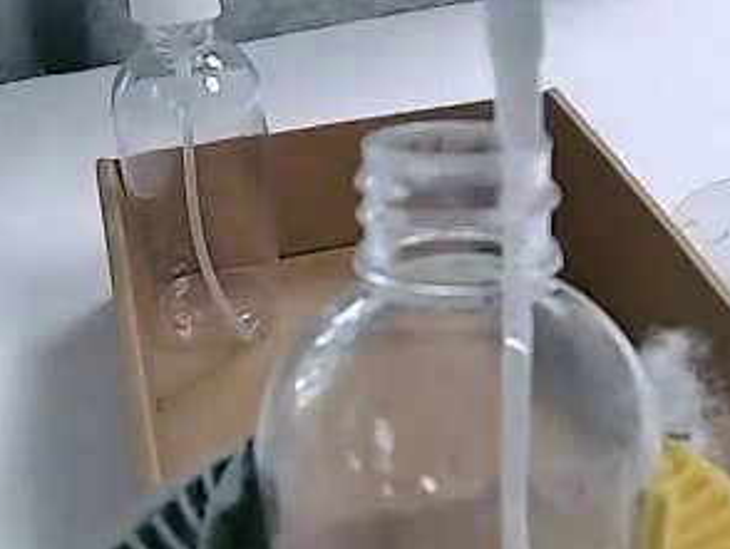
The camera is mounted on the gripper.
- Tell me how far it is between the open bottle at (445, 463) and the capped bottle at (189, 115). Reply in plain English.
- 24.2 cm or so.
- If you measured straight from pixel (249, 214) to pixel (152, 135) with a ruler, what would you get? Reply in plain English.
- Straight line: 4.5 cm.
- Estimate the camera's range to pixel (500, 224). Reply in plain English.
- Depth: 10.6 cm.
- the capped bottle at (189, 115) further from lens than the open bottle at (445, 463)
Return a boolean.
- true
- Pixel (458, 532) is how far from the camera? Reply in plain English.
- It's about 10.7 cm away.
